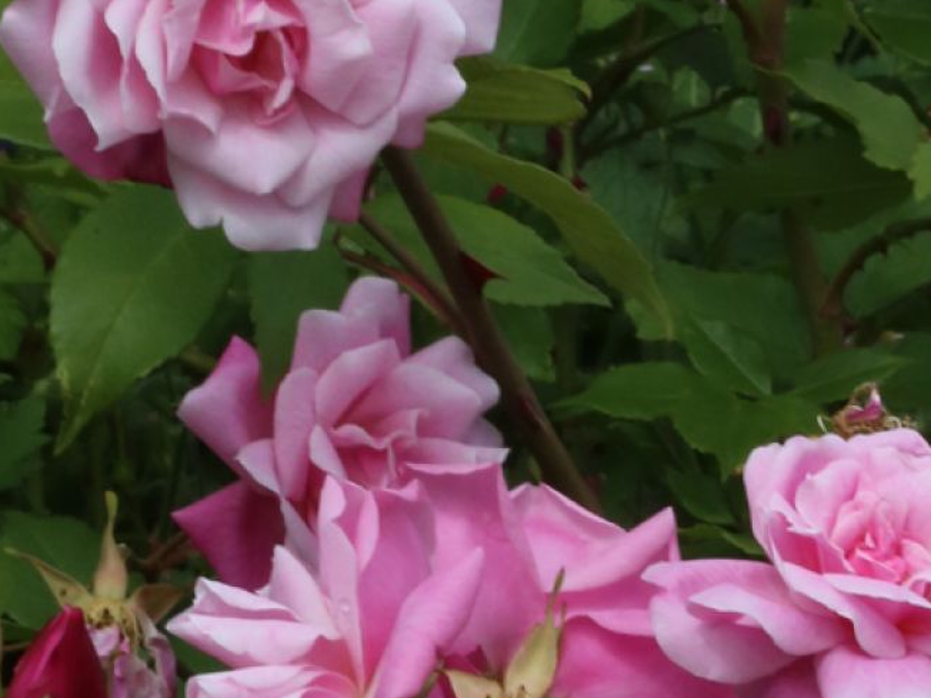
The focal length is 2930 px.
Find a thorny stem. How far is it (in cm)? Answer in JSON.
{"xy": [487, 333], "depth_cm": 53.3}
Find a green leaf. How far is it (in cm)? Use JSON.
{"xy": [130, 297], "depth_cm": 52.0}
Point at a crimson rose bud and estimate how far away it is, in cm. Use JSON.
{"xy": [57, 694], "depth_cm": 44.8}
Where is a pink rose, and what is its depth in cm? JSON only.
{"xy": [593, 668], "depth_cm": 43.0}
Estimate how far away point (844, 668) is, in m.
0.420
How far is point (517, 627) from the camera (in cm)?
43.0
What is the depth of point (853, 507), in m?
0.434
